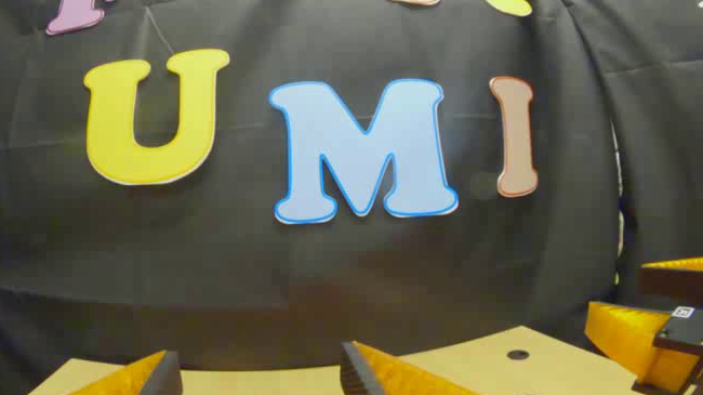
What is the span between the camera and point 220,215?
68.6cm

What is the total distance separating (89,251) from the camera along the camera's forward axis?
598 millimetres

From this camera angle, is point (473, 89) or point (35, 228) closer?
point (35, 228)

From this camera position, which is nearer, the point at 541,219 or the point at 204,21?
the point at 204,21

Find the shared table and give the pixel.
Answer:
[535,369]

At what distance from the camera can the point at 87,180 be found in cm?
61.1

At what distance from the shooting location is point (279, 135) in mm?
731

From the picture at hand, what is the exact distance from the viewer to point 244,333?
0.678 m

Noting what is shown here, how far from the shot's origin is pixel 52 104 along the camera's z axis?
601 millimetres

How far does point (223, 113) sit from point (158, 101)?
17.1 centimetres

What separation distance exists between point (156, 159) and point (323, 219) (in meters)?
0.401

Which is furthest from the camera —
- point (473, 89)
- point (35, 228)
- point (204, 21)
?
point (473, 89)

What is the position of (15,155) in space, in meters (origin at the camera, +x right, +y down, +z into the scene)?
(-0.822, -0.130, 0.555)

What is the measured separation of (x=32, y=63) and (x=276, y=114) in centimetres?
74.1

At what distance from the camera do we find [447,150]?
80.9cm

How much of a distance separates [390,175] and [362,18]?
0.461 metres

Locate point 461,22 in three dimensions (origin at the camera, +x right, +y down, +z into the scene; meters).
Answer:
(0.361, -0.565, 0.866)

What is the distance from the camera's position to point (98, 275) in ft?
1.967
